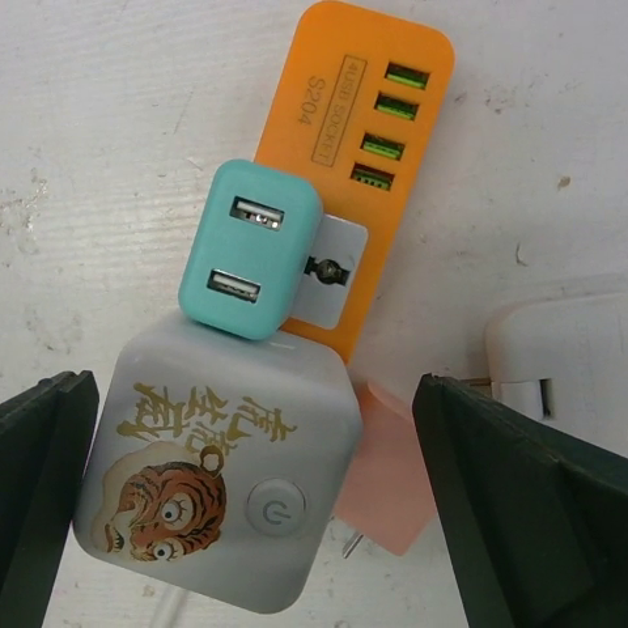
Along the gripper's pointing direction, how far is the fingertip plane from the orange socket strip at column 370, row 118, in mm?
72 millimetres more.
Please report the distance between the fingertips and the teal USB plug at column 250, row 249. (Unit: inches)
Estimated at 1.4 inches.
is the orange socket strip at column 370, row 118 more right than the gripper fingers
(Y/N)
Y
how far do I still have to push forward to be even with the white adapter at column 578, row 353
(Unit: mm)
Something like 28 millimetres.
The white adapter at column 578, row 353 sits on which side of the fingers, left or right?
Right.
